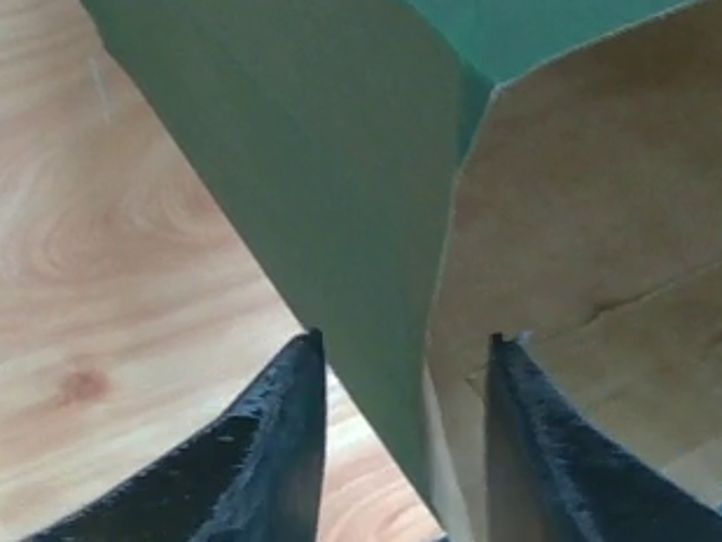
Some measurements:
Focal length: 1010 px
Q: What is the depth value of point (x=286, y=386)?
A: About 0.120 m.
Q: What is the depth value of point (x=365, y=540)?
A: About 0.407 m.
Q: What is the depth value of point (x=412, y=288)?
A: About 0.139 m.
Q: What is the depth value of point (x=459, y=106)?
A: About 0.103 m.
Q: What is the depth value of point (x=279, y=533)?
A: About 0.084 m.
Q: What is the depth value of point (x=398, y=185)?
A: About 0.127 m.
